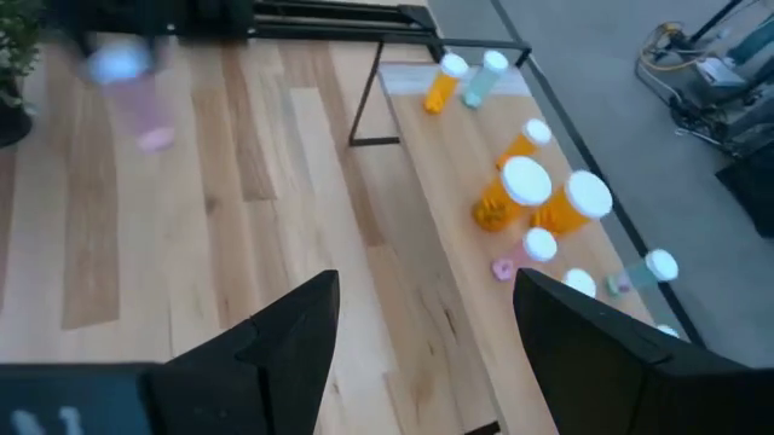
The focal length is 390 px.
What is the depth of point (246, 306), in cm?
42.0
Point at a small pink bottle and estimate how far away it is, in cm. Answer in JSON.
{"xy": [533, 249], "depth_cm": 30.3}
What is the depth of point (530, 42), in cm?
251.4
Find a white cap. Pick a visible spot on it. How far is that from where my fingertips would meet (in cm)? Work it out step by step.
Where the fingertips would meet: pixel (431, 286), depth ≈ 10.9 cm
White cap: pixel (525, 177), depth ≈ 33.1 cm
Ahead = object depth − fingertip depth = 33.1 − 10.9 = 22.2 cm
Right of the fingertips ≈ 10.2 cm
Down from the fingertips ≈ -5.5 cm
Straight-line distance = √(ahead² + right² + down²) = √(22.2² + 10.2² + (-5.5)²) = 25.0 cm
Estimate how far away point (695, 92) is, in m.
2.759
